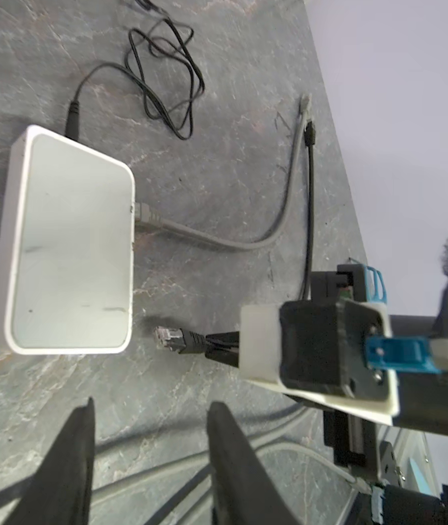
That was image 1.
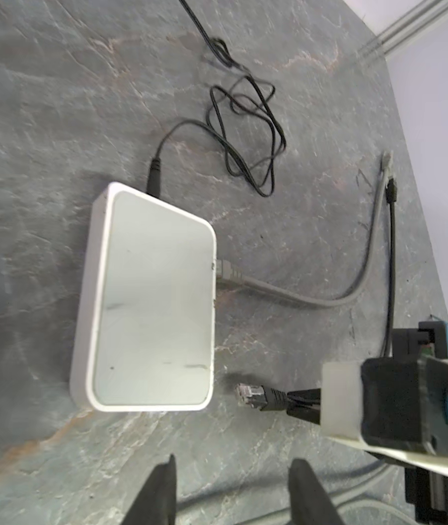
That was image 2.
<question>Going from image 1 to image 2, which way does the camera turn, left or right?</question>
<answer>left</answer>
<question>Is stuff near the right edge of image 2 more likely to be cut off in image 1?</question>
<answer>no</answer>
